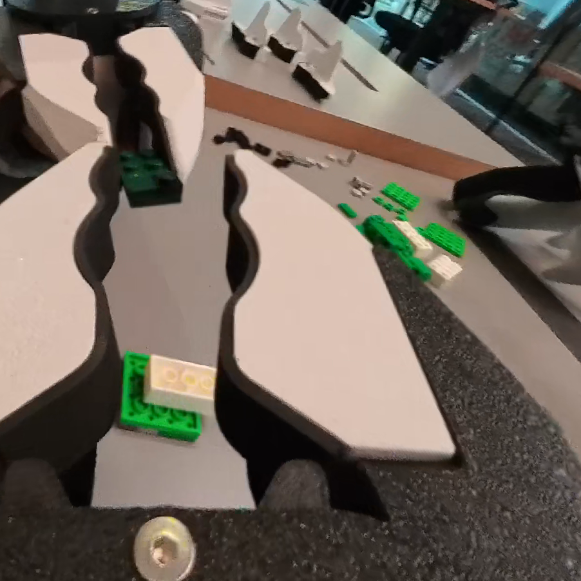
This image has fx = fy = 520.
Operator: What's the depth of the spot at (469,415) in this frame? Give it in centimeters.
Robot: 7.7 centimetres
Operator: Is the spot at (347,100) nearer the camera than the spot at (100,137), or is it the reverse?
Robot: the spot at (100,137)
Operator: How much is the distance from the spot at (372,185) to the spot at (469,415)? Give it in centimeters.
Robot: 45.3 centimetres
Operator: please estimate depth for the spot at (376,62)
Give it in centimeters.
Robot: 87.1 centimetres
